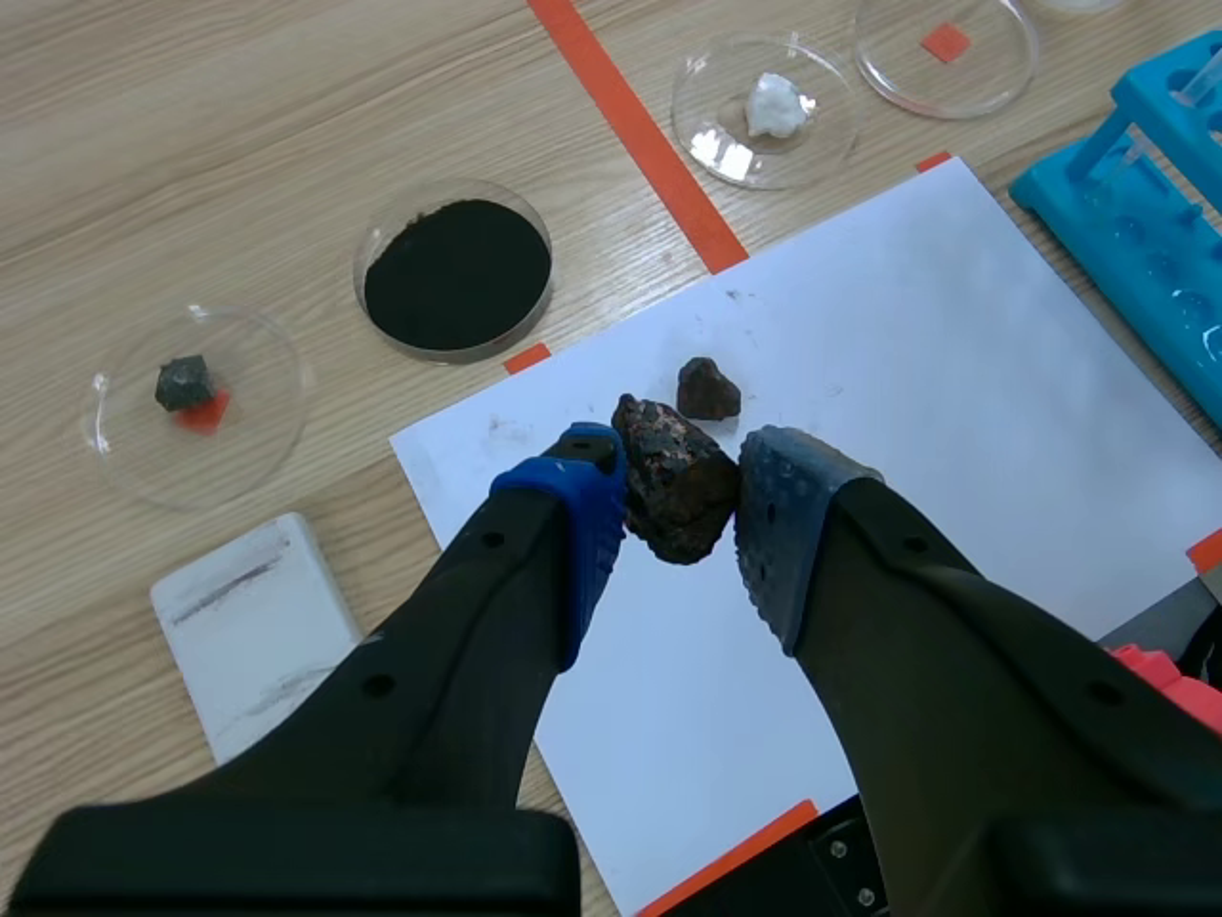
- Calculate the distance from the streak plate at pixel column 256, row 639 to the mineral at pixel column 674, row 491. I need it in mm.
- ~208 mm
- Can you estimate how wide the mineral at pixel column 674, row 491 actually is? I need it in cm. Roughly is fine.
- ~2 cm
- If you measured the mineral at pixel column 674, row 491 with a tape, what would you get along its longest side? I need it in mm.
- ~28 mm
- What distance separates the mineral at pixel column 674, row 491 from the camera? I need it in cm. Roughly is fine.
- ~13 cm
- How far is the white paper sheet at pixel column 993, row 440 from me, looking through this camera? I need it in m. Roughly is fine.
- ~0.31 m
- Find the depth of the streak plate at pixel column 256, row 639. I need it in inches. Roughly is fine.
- ~11 in
